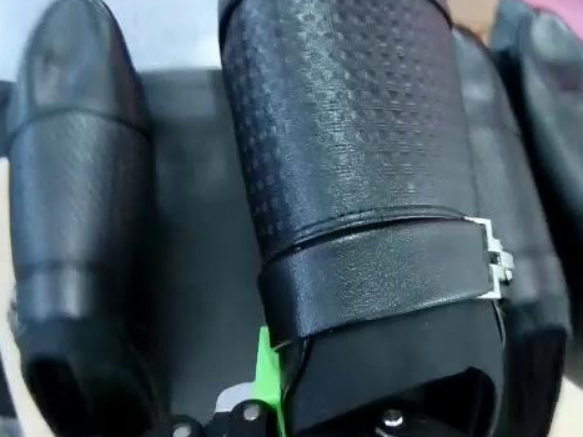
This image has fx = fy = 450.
Can you tell if the stand at pixel (189, 247) is more than 20 centimeters away from the camera? Write 1 for yes and 0 for no. Answer: 1
Could you estimate how far the black shoe at pixel (348, 135) is from the camera in cm? Answer: 10.4 centimeters
what is distance of point (496, 387) to the camera
In cm, please. Answer: 10.1 centimeters
Which is further off, point (161, 236) or point (244, 125)? Answer: point (161, 236)
Taking point (312, 299) as the reference, how far behind it is point (509, 235) in depth in cm? Answer: 12.5 centimeters
